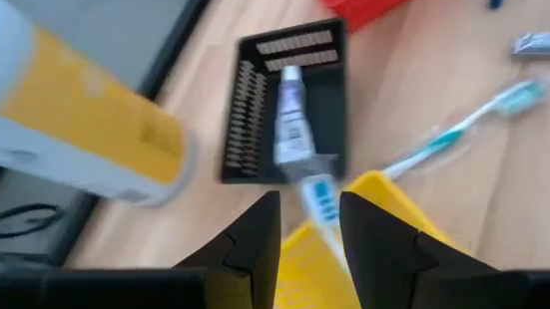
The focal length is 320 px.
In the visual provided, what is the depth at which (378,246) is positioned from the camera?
0.237ft

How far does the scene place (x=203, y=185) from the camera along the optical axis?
13.82 inches

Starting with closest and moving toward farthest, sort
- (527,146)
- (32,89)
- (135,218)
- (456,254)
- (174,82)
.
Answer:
(456,254)
(32,89)
(527,146)
(135,218)
(174,82)

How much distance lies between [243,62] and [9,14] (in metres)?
0.185

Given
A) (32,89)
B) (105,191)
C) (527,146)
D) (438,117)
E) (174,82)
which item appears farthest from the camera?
(174,82)

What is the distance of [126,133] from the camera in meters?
0.279

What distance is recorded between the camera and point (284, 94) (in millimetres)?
324

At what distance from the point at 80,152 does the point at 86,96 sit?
0.144 ft

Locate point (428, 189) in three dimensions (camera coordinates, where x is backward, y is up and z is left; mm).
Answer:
(-262, -29, -126)

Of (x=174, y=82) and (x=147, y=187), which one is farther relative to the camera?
(x=174, y=82)

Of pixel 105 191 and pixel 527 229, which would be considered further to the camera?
pixel 105 191

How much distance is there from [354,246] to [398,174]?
0.654 feet

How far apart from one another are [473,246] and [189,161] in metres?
0.275

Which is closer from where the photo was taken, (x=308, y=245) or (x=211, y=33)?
(x=308, y=245)

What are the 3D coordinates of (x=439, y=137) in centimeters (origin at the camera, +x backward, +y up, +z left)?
(-26.3, 1.4, -13.7)

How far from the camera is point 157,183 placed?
328mm

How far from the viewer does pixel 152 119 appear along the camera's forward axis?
1.020 ft

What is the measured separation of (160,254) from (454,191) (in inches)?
11.33

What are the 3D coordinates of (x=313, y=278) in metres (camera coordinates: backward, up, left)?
(-0.244, -0.094, -0.030)

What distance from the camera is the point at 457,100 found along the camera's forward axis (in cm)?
27.8

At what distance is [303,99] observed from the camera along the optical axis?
327 mm

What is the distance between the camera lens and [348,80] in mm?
327

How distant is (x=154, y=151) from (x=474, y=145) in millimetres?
283
